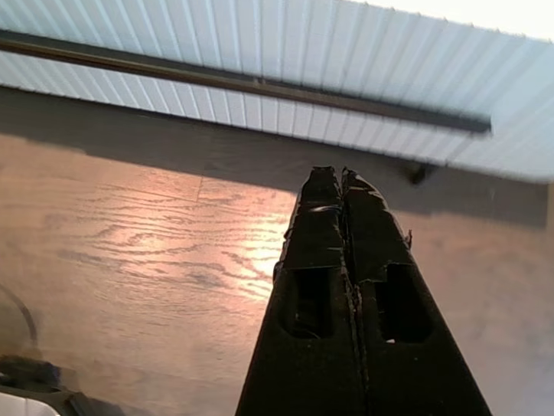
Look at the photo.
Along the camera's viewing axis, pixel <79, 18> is 49.9 centimeters out.
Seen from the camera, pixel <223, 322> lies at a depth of 73.4 centimeters.
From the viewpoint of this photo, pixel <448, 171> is 79.1 centimeters away.
